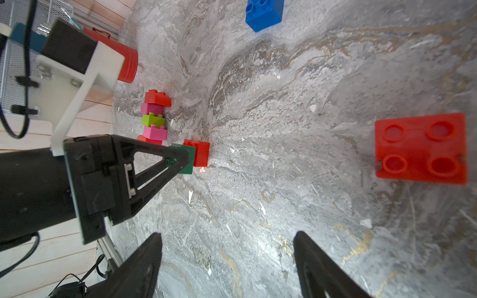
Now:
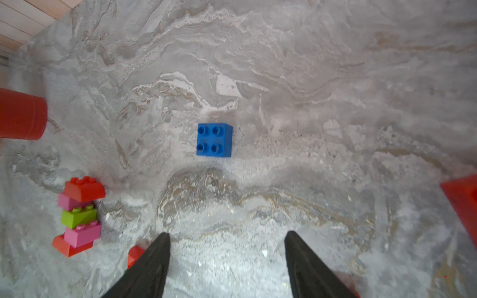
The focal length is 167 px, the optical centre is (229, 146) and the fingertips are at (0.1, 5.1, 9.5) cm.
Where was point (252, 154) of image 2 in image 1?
[306, 6]
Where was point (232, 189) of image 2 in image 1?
[280, 54]
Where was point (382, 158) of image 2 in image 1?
out of view
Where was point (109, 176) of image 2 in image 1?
[174, 89]
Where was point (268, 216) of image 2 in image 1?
[321, 66]
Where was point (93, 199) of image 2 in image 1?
[163, 107]
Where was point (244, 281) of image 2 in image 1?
[286, 144]
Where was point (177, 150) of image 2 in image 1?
[228, 41]
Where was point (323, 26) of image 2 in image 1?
out of view
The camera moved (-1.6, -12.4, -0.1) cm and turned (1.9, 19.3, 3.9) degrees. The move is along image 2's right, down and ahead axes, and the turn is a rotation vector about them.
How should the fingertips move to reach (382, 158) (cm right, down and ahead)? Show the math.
In image 1: out of view, so can't triangulate
Estimated depth ≈ 12.8 cm
Right of the camera = (x - centre x) · depth / focal length = (382 - 229) · 12.8 / 167 = 11.7 cm
Down from the camera = (y - centre y) · depth / focal length = (158 - 146) · 12.8 / 167 = 0.9 cm
Offset = (right, down, depth) - fingertips = (11.7, 0.9, 12.8) - (0.1, 5.1, 9.5) = (11.6, -4.2, 3.3) cm
Would closing now pinch that exact spot? no
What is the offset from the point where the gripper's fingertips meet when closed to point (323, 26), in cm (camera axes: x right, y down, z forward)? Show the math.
In image 1: out of view, so can't triangulate
Estimated depth ≈ 15.0 cm
Right of the camera ≈ 8.5 cm
Down from the camera ≈ -10.1 cm
Offset = (right, down, depth) - fingertips = (8.5, -10.1, 15.0) - (0.1, 5.1, 9.5) = (8.4, -15.2, 5.5) cm
Would closing now pinch that exact spot? no
